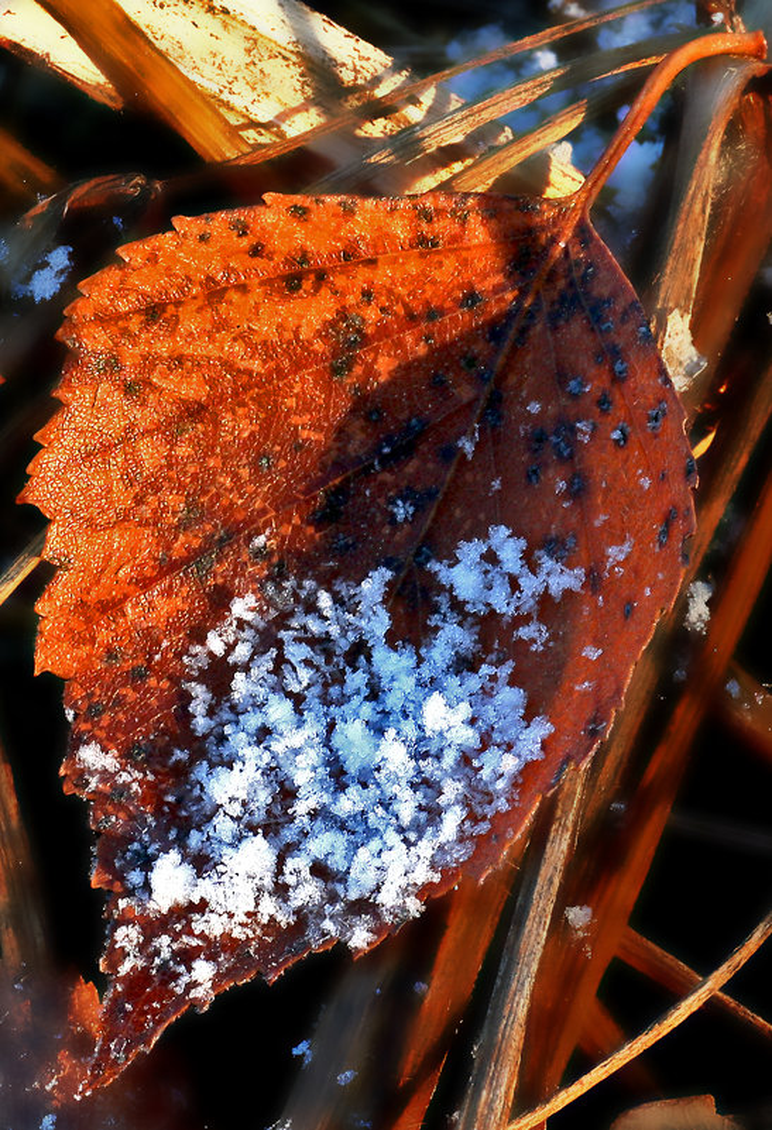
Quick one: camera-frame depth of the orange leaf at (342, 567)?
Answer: 40 millimeters.
